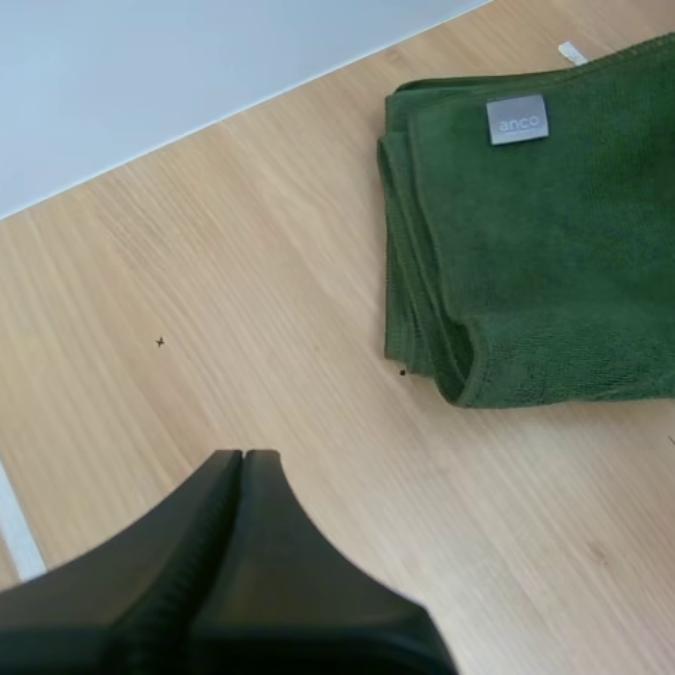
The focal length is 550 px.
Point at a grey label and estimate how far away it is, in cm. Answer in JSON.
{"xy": [516, 120], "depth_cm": 30.6}
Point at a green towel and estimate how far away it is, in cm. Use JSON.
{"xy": [564, 266], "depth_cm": 29.2}
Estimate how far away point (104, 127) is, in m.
0.305
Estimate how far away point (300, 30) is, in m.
0.322
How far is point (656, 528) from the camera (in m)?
0.275
